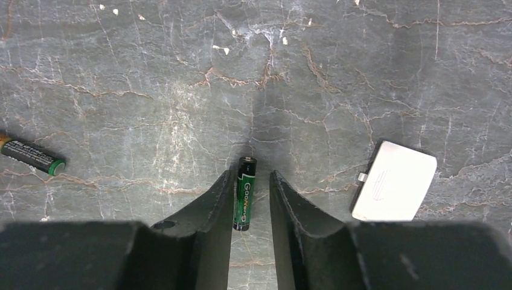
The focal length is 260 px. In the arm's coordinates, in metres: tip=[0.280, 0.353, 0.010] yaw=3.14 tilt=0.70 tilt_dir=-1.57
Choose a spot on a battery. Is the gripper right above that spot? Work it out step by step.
Battery: at (247, 161)
Going straight down, the gripper lands at: (251, 175)
Error right in the image ≈ -0.002 m
Error up in the image ≈ 0.009 m
Image right, in the arm's axes = (cos(yaw), sin(yaw)) = (cos(3.14), sin(3.14)) = (-1.000, 0.002)
Image up, in the arm's axes = (-sin(yaw), cos(yaw)) = (-0.002, -1.000)
Move = error right × image right + error up × image up = -0.002 × (-1.000, 0.002) + 0.009 × (-0.002, -1.000) = (0.002, -0.009) m
New position = tip + move = (0.280, 0.353) + (0.002, -0.009) = (0.282, 0.344) m
Length of the move = √(0.002² + (-0.009)²) = 0.009 m
Lined up (within 0.02 m)? 0.009 < 0.02, so yes
